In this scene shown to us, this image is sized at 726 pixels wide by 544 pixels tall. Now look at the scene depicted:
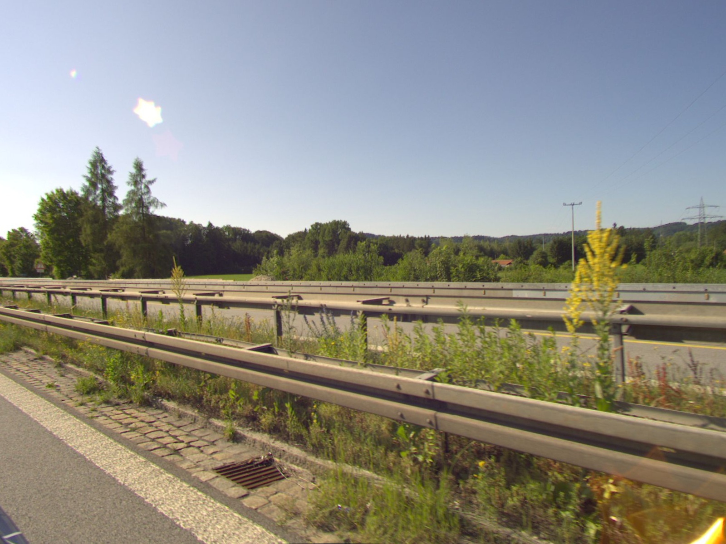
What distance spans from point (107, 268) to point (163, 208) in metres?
9.77

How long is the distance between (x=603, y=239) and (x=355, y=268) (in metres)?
20.5

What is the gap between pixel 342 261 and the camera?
23.5m

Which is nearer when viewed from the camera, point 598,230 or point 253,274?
point 598,230

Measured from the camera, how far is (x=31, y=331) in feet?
30.8

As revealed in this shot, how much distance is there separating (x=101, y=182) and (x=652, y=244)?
5206 cm

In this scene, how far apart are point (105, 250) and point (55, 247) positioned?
9.05 m

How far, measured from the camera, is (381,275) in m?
22.4

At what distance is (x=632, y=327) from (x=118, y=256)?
182 ft

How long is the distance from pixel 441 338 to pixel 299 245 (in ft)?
77.0

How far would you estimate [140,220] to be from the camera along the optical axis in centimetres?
4405

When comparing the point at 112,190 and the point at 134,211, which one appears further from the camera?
the point at 112,190

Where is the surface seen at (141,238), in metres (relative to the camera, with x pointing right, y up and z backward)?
(-22.74, 3.29, -45.02)

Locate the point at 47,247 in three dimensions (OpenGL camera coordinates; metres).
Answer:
(-39.24, 2.94, -54.04)

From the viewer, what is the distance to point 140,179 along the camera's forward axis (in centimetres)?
4492

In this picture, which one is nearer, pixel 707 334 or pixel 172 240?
pixel 707 334

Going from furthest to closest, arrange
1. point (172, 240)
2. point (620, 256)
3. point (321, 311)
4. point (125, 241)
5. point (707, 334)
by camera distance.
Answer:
point (172, 240) → point (125, 241) → point (321, 311) → point (707, 334) → point (620, 256)

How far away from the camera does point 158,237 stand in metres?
44.4

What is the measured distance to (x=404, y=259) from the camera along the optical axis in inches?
851

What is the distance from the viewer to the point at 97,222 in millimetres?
55857

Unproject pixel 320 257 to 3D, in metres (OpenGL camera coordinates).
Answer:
(-2.68, 0.86, -28.23)

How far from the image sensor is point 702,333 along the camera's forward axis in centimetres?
354

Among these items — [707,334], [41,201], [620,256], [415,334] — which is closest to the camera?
[620,256]
